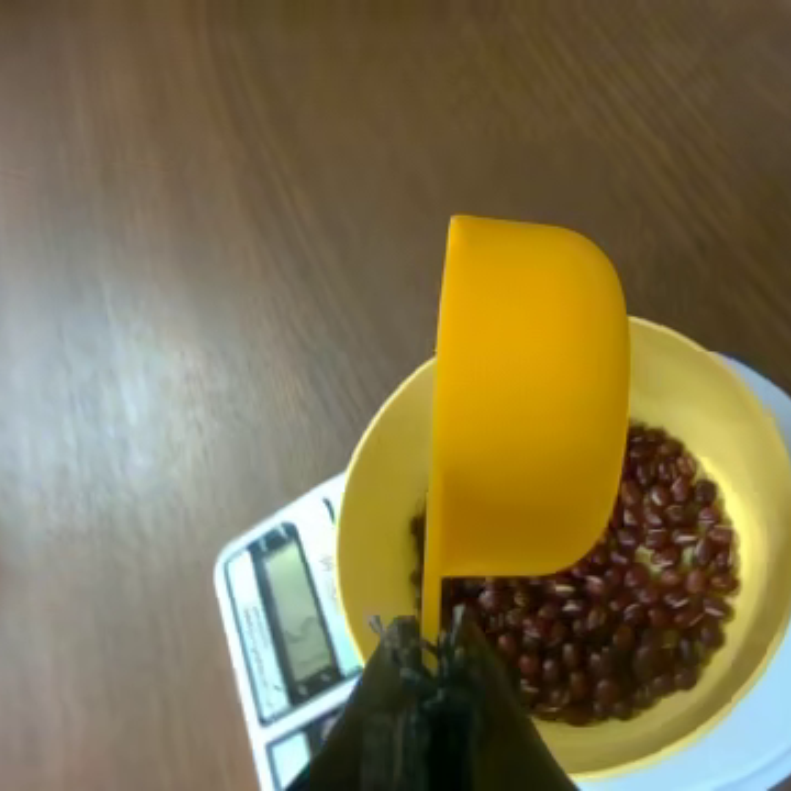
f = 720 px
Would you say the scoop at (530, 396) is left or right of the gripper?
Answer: right
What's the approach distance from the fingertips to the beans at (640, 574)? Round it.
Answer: about 9 centimeters
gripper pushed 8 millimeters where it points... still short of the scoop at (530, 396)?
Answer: yes
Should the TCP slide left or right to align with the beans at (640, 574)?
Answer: right
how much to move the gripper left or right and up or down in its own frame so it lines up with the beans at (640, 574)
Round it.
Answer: right: 6 centimeters and down: 6 centimeters
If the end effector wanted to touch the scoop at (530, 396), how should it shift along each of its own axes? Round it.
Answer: right: 1 centimeter, up: 3 centimeters and forward: 2 centimeters
